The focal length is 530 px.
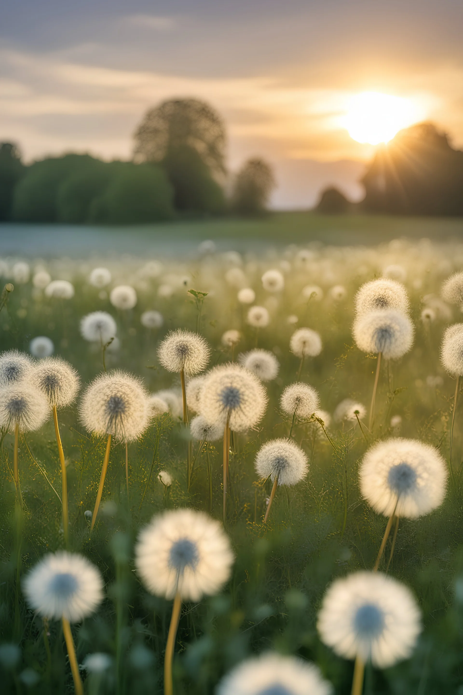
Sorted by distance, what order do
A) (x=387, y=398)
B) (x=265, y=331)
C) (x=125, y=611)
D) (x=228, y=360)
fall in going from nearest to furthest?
(x=125, y=611) → (x=387, y=398) → (x=228, y=360) → (x=265, y=331)

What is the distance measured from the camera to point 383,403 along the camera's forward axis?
3.76m

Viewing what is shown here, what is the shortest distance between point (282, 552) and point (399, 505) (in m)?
0.63

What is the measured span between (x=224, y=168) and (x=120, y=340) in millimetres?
21610

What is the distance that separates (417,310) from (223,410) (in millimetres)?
2620

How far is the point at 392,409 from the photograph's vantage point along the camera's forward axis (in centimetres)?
375

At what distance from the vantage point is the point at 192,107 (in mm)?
25906

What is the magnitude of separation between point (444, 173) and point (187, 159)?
53.6ft

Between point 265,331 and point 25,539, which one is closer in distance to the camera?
point 25,539

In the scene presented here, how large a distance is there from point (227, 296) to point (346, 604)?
225 inches

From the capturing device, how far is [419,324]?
4559 mm

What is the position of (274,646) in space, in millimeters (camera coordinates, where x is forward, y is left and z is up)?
(1786, -146, -1011)

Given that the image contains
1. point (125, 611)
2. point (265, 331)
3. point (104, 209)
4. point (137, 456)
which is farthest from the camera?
point (104, 209)

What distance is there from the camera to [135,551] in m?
1.63

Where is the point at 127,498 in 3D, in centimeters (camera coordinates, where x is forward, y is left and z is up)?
(238, 47, -68)

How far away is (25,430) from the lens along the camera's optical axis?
2230 millimetres

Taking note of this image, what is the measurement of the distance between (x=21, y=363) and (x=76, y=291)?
542 cm

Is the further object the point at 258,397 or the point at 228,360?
the point at 228,360

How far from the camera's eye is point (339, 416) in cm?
375

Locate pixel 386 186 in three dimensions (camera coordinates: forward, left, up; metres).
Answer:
(12.27, -3.62, 3.75)

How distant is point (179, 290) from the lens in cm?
722

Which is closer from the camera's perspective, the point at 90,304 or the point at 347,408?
the point at 347,408

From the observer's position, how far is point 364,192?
43.5 ft
